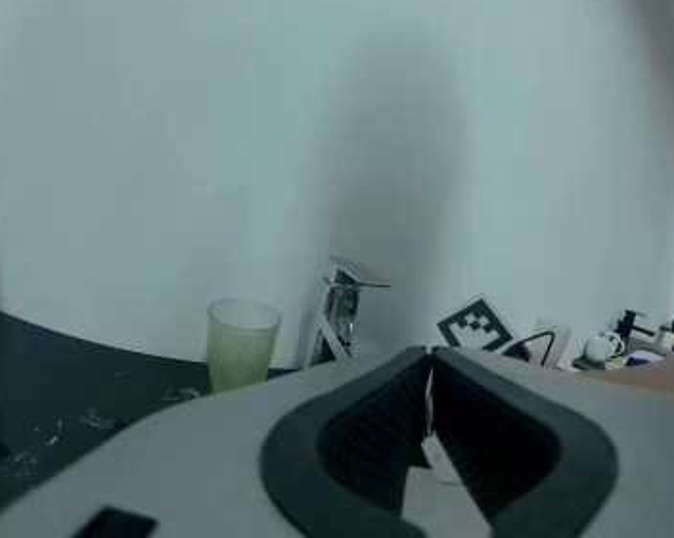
i need the depth for the surface at x=293, y=234
Round it. 39 cm from the camera.
I'd like to know the distance between the surface at x=305, y=73 and the surface at x=293, y=234. Round it. It's about 21 cm.
How far away from the viewer does the surface at x=445, y=2 sit? Round it. The camera is 33 cm from the surface at x=445, y=2.
Estimate how far from the lens the surface at x=366, y=177 is. Round it. About 39 cm.
Depth estimate for the surface at x=334, y=276, please. Round it. Around 36 cm.
How far is the surface at x=337, y=119 from where the picture was taken? Round it. The camera is 36 cm from the surface at x=337, y=119.
